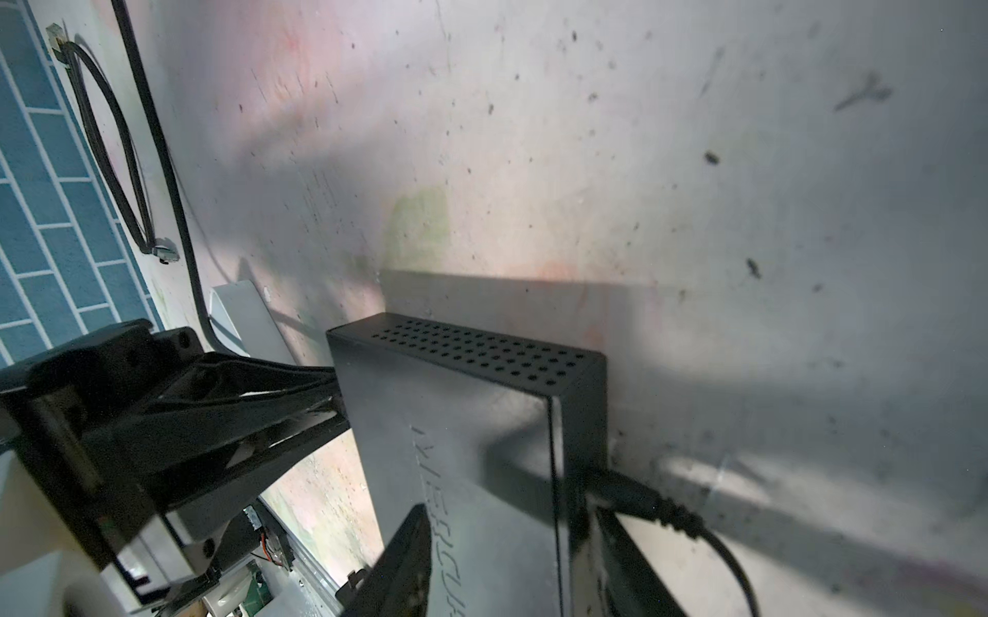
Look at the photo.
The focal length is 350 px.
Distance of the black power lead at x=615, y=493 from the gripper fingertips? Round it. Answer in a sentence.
I estimate 0.03 meters.
